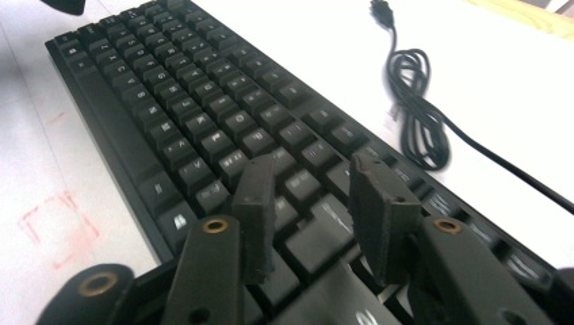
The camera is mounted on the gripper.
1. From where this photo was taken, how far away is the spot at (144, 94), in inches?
7.6 in.
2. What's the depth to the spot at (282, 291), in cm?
11.8 cm.
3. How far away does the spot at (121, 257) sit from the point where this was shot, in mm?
147 mm.
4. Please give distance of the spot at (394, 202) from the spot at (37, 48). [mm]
336 mm.
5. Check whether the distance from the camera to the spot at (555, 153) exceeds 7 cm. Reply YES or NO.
YES.
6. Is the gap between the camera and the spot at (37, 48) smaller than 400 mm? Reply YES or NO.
YES.
